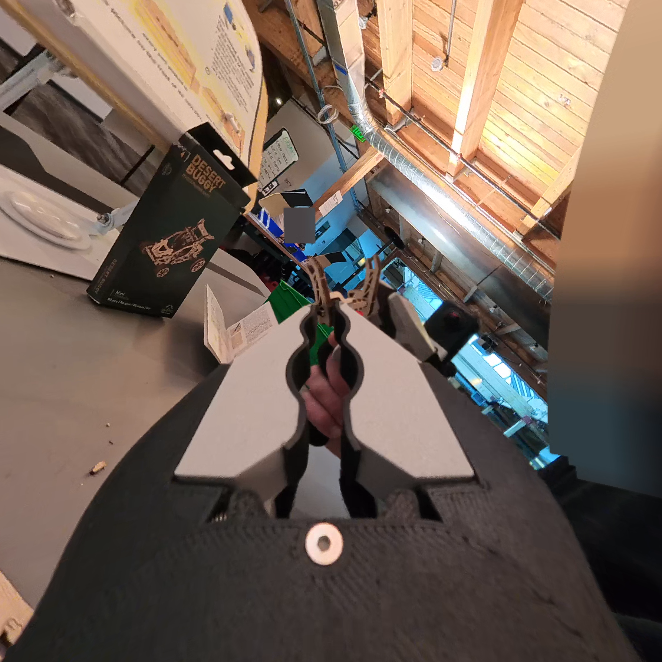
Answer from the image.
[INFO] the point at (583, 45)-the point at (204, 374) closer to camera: point at (204, 374)
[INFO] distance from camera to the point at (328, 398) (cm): 25
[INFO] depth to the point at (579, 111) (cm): 269
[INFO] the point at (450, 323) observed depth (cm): 31
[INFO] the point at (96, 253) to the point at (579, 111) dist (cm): 384
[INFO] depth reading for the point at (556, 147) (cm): 310
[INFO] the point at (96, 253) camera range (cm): 35
